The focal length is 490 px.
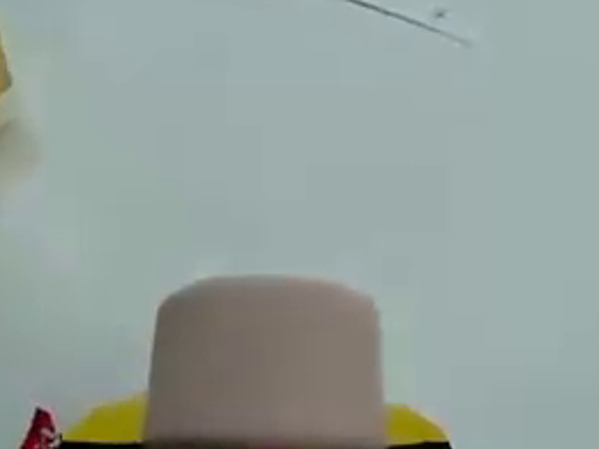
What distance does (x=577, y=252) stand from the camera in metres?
0.257

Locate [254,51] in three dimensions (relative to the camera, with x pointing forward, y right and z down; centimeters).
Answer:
(34.2, -3.2, -12.7)

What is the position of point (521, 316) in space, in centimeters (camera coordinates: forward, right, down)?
(22.6, 11.3, 4.8)

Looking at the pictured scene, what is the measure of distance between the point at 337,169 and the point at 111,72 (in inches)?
6.80

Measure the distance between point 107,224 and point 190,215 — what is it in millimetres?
43

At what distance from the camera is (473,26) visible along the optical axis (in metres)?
0.418

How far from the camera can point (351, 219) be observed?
253 mm

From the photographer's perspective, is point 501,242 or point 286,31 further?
point 286,31

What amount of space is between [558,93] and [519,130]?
87 mm

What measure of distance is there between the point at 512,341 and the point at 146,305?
0.569 feet

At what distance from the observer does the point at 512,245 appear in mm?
255

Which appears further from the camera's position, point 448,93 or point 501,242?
point 448,93

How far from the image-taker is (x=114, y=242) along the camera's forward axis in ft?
0.742

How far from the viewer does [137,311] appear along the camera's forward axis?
0.674ft

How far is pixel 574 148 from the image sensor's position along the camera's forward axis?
0.319m

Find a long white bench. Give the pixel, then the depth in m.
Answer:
(450,206), 0.267 m

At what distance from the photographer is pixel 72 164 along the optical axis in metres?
0.253

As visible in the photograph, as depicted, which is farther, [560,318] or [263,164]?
[263,164]
